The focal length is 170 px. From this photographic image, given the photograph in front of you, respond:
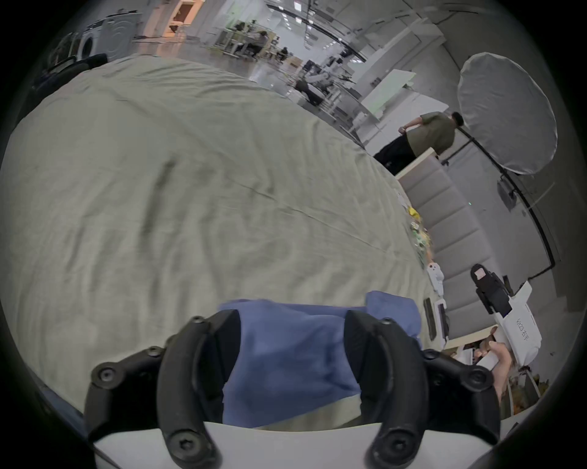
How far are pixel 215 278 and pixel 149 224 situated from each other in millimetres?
104

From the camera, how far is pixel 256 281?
205 millimetres

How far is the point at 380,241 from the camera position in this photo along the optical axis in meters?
0.447

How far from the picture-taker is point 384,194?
2.293ft

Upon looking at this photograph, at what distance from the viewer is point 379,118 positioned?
2.828 meters

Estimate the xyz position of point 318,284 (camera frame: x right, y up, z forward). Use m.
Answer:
(0.038, -0.075, 0.254)

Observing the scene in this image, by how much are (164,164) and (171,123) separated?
13.7 cm

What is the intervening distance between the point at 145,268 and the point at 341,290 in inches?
11.01

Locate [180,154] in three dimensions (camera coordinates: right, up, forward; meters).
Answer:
(-0.186, 0.133, 0.228)

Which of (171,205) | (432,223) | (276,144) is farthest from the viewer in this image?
(432,223)

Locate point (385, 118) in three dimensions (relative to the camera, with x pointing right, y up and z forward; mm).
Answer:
(1931, 2461, 2779)

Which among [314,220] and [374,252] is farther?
[374,252]

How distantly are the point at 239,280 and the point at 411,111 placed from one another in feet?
12.238

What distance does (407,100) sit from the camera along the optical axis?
7.510 feet

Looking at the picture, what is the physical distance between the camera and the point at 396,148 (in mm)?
1811

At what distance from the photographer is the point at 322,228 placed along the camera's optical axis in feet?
1.066

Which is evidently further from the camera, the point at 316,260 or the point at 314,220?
the point at 314,220

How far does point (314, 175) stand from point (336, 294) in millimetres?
290

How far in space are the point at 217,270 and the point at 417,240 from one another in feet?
2.623

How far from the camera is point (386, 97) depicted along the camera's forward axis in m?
2.593

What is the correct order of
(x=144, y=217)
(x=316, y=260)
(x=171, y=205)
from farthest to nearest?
(x=316, y=260) → (x=171, y=205) → (x=144, y=217)

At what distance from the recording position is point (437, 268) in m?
0.631
